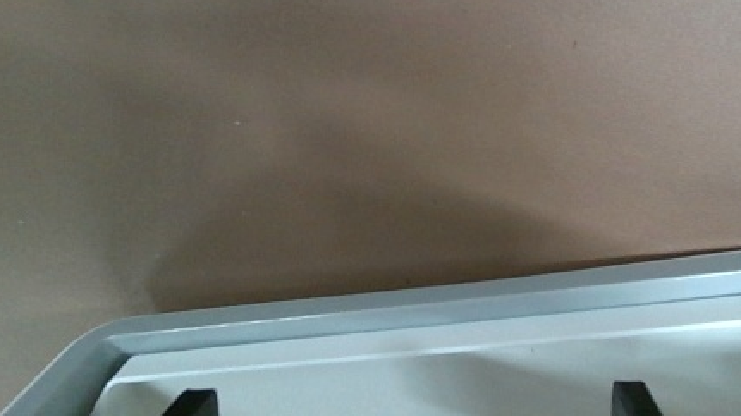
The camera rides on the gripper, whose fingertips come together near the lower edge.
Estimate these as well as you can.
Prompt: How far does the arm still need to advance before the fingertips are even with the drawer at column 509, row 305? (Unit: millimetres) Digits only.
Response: 35

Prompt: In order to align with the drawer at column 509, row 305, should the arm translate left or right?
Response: right

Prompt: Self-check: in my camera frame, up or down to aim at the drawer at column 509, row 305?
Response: up

